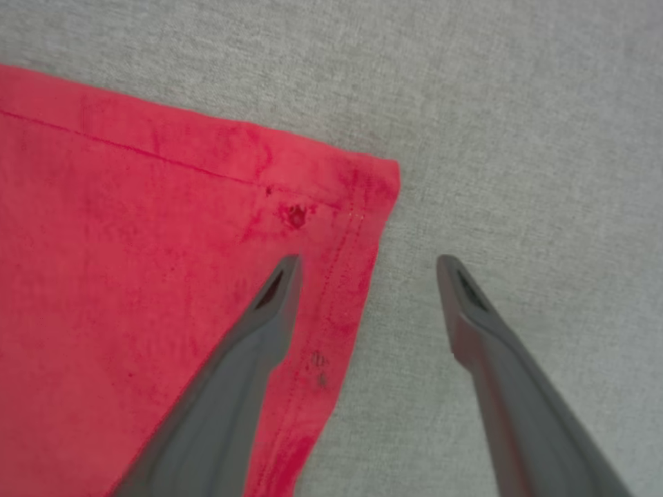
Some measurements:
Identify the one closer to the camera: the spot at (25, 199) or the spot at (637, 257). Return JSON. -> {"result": "spot at (25, 199)"}
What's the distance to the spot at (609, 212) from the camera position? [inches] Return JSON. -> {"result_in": 6.0}
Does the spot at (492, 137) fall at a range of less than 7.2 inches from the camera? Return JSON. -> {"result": true}
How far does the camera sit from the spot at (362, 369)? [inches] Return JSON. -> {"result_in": 5.8}
